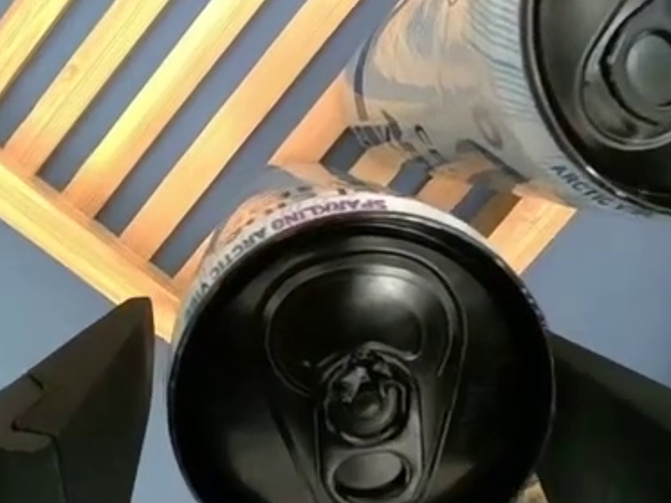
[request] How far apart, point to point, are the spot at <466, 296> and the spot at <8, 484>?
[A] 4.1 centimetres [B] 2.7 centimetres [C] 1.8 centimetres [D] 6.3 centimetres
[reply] D
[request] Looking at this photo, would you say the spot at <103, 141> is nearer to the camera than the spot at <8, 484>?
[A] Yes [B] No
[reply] B
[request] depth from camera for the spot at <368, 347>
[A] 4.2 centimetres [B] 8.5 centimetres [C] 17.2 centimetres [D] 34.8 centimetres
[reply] B
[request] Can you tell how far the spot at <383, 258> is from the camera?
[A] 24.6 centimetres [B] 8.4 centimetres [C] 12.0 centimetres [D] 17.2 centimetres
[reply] B
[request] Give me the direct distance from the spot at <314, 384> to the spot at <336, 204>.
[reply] 2.6 centimetres
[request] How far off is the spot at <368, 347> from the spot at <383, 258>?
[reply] 1.3 centimetres
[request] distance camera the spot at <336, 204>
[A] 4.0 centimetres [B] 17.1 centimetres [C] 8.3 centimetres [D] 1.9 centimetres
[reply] C
